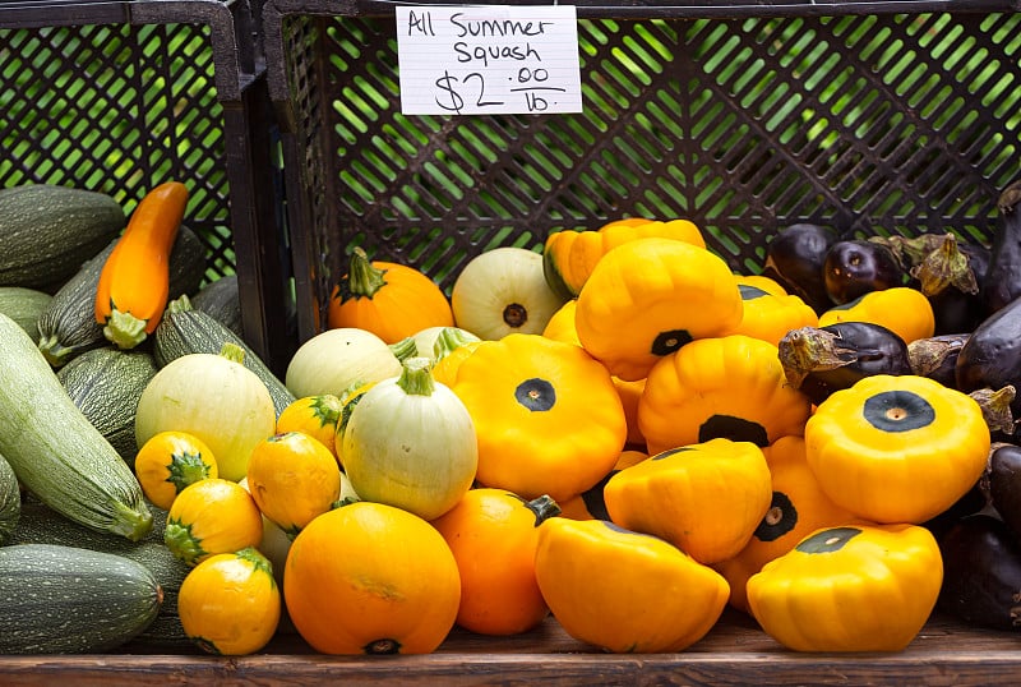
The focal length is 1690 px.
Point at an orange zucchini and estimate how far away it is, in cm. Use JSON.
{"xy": [141, 267], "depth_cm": 130.0}
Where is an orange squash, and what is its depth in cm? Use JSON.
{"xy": [624, 586], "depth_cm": 96.0}
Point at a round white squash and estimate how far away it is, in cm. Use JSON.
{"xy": [411, 443], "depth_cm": 99.4}
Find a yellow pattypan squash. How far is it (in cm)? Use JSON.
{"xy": [850, 588], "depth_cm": 94.4}
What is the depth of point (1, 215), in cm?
135.4
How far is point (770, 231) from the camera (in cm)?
138.5
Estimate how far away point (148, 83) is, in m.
1.39
